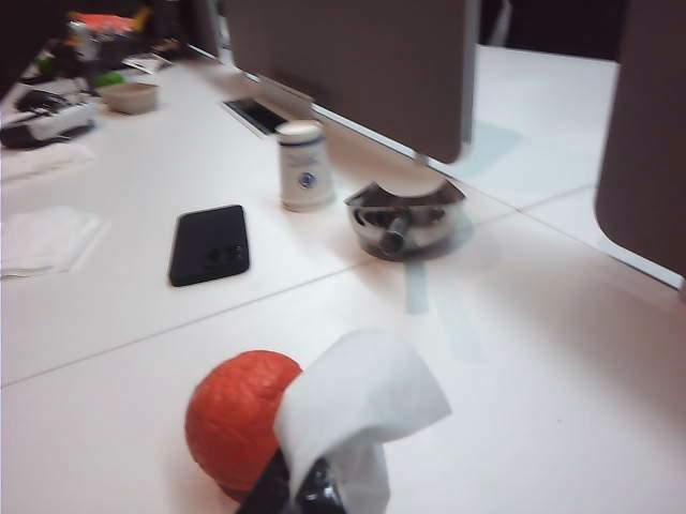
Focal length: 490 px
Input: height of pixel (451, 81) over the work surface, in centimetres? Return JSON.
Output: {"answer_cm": 13.0}
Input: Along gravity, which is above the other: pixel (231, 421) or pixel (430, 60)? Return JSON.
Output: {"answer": "pixel (430, 60)"}
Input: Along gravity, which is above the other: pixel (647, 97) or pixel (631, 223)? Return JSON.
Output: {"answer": "pixel (647, 97)"}
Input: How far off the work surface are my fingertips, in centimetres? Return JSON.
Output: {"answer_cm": 17.5}
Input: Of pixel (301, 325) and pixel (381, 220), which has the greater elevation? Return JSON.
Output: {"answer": "pixel (381, 220)"}
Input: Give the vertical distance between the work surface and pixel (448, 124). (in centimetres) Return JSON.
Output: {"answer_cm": 7.8}
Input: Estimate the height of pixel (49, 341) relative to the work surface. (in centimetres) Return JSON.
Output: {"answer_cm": 0.0}
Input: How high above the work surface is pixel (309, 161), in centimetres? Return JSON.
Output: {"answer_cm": 6.2}
